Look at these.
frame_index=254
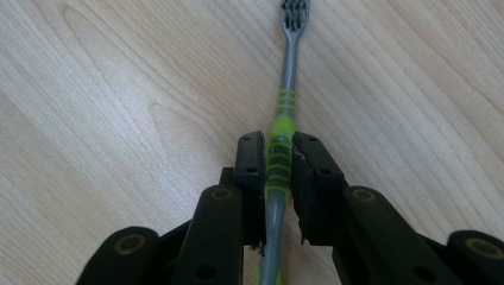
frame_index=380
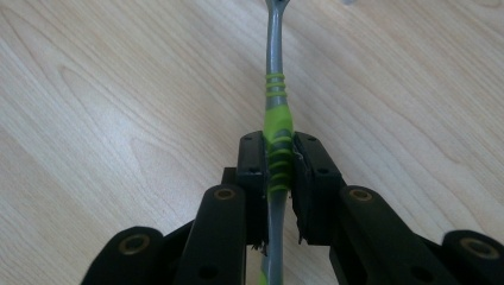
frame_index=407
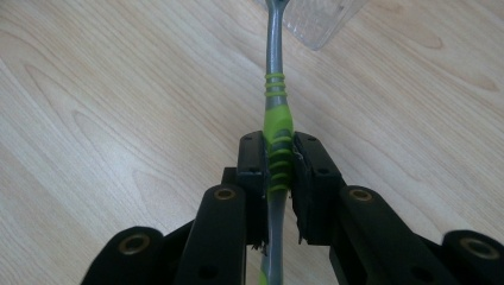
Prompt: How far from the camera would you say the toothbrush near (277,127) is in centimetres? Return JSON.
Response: {"value_cm": 9.5}

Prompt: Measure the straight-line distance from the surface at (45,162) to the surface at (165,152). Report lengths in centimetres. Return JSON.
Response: {"value_cm": 8.0}

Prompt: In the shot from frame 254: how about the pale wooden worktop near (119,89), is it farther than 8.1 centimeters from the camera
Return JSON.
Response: {"value": true}

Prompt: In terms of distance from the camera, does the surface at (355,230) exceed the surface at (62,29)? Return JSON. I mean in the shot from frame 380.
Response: {"value": false}

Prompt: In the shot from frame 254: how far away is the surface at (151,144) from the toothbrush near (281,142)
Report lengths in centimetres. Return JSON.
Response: {"value_cm": 6.4}

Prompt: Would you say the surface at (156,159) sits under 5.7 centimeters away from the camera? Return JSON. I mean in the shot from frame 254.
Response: {"value": false}

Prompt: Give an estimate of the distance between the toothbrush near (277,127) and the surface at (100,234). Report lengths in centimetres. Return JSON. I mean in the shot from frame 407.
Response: {"value_cm": 14.4}

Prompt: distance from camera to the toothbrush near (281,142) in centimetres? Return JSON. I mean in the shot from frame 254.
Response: {"value_cm": 9.5}

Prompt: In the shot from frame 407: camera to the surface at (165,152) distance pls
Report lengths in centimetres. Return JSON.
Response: {"value_cm": 17.5}

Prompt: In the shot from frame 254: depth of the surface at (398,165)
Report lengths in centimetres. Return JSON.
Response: {"value_cm": 12.7}

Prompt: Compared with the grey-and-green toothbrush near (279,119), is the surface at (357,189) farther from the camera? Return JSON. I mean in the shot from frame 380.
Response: {"value": false}

